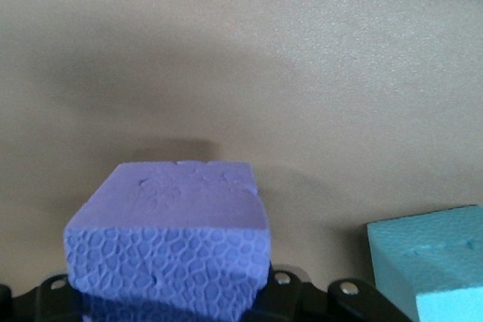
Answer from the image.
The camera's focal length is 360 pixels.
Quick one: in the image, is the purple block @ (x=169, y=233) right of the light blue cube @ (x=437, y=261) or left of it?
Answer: left
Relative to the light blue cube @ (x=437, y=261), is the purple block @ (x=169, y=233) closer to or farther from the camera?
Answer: closer
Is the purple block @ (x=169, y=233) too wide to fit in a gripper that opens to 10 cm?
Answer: No
